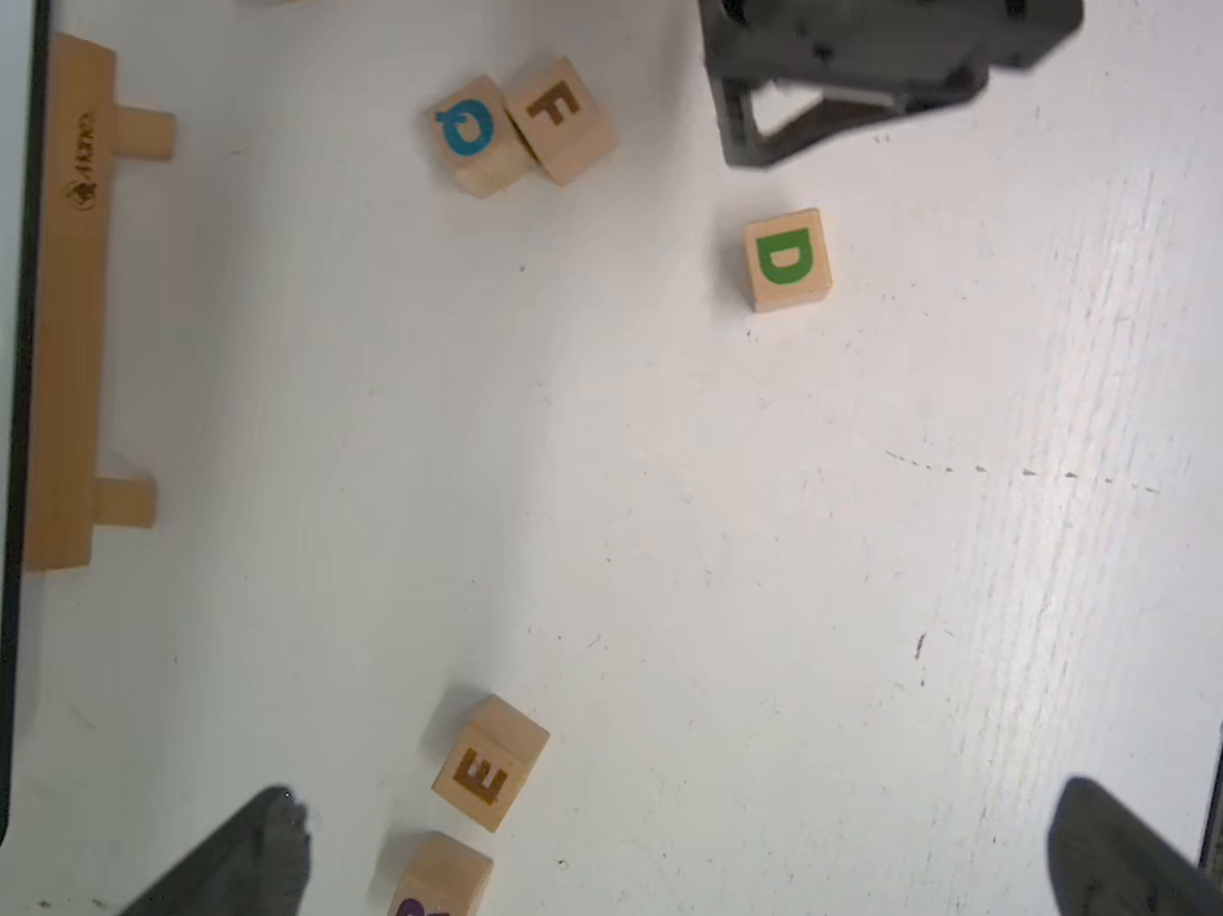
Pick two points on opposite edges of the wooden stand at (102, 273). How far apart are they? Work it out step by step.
Physical size ≈ 18.8 cm
Edges: (88, 562), (113, 53)
Size in pixels = √((113 − 88)² + (562 − 53)²) = 510 px
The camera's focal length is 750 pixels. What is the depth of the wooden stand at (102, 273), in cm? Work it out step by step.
Depth = focal length × physical size / size in pixels = 750 × 18.8 / 510 = 27.6 cm
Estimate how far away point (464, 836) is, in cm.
32.1
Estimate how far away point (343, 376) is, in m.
0.330
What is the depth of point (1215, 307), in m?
0.293
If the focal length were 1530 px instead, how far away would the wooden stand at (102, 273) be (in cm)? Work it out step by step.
Depth = focal length × physical size / size in pixels = 1530 × 18.8 / 510 = 56.4 cm
